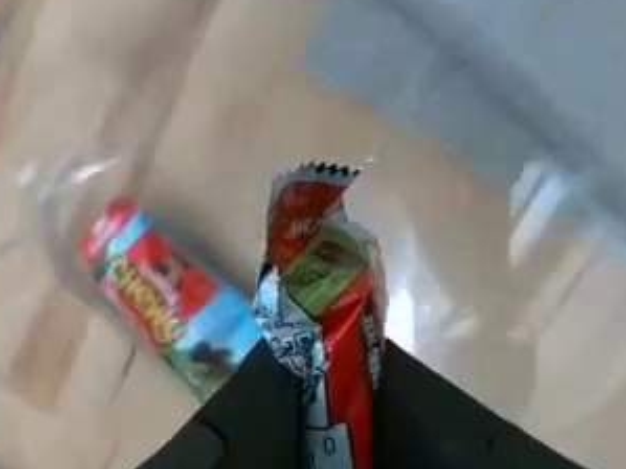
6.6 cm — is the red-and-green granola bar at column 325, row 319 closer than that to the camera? No
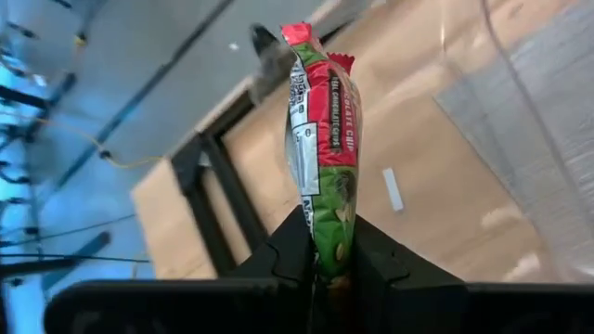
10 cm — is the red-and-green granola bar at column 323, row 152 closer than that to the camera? Yes
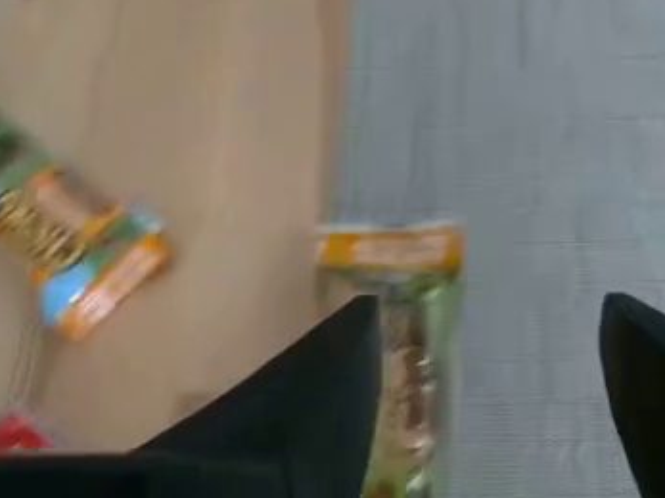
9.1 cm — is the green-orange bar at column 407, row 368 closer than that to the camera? No
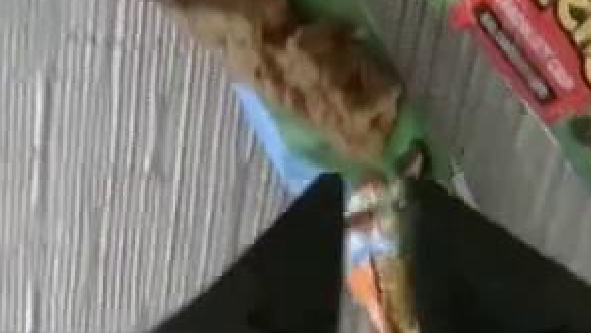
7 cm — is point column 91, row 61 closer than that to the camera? No
